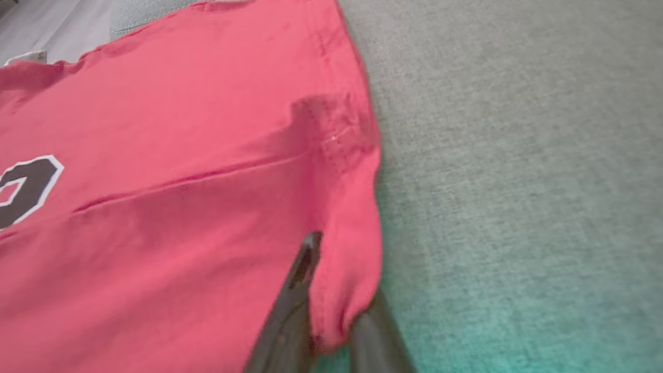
<question>Quick one: depth of point (376, 68)? Answer in a sentence.</question>
<answer>That's 14.9 centimeters.</answer>
<question>Who's farther from the camera here, point (528, 285) or point (385, 197)? Answer in a sentence.</question>
<answer>I'd go with point (385, 197).</answer>
<question>What's the depth of point (662, 117) in this frame? Answer in a sentence.</question>
<answer>The depth is 10.5 centimeters.</answer>
<question>Depth of point (202, 263) from the viewer? Tell me briefly.</question>
<answer>Close to 9.6 centimeters.</answer>
<question>what is distance of point (6, 48) to the camera
Answer in a sentence.</question>
<answer>The depth is 161.2 centimeters.</answer>
<question>What's the depth of point (64, 305) in this frame? Answer in a sentence.</question>
<answer>It's about 9.9 centimeters away.</answer>
<question>Estimate the distance that separates point (202, 263) and point (662, 117). Answer in a sentence.</question>
<answer>It's about 15.4 centimeters.</answer>
<question>Can you estimate how far point (6, 48) is from point (528, 285)? Tell me briefly.</question>
<answer>approx 240.0 centimeters</answer>
